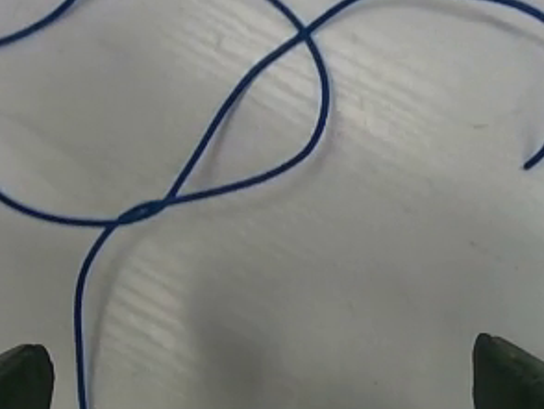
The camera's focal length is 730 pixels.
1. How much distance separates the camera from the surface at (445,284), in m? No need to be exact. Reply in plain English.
The surface at (445,284) sits 0.18 m from the camera.
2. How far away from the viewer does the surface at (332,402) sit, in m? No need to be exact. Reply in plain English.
From where the picture was taken, the surface at (332,402) is about 0.18 m away.
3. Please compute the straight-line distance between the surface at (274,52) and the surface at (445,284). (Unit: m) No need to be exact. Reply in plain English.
distance from the surface at (274,52) to the surface at (445,284) is roughly 0.07 m
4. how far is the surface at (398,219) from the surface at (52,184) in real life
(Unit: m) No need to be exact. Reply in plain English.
In the real scene, the surface at (52,184) and the surface at (398,219) are separated by 0.09 m, point to point.
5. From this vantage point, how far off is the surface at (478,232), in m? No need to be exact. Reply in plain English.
The distance between the lens and the surface at (478,232) is 0.17 m.
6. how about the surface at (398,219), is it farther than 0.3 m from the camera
no
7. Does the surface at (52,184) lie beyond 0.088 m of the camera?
yes
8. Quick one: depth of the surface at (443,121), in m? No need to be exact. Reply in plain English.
The camera sees the surface at (443,121) at a depth of 0.17 m.
